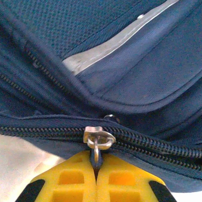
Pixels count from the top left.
- Depth of the slider at pixel (x=99, y=137) from the viewer?
- 7.2 cm
- If you measured from the camera, would the spot at (x=13, y=160) or the spot at (x=9, y=89) be closer?
- the spot at (x=9, y=89)
- What's the camera depth reading for the spot at (x=147, y=97)?
- 9.1 cm
- How far off is the spot at (x=53, y=118) from whoever took this picture?
- 7.6 cm
- Give me the range from the camera to the spot at (x=59, y=69).
- 8.1 cm
- Determine the distance from the slider at pixel (x=99, y=137) to the spot at (x=53, y=118).
- 2.3 cm
- Looking at this photo, what's the depth of the spot at (x=142, y=73)?
- 9.7 cm
